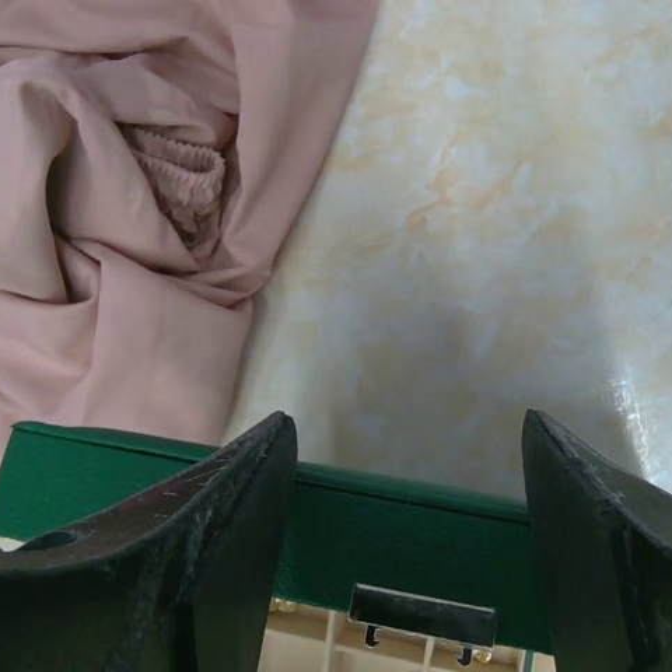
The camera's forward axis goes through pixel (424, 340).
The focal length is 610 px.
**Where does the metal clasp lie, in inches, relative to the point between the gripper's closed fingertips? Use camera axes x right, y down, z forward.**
0.1, 1.5, -0.7

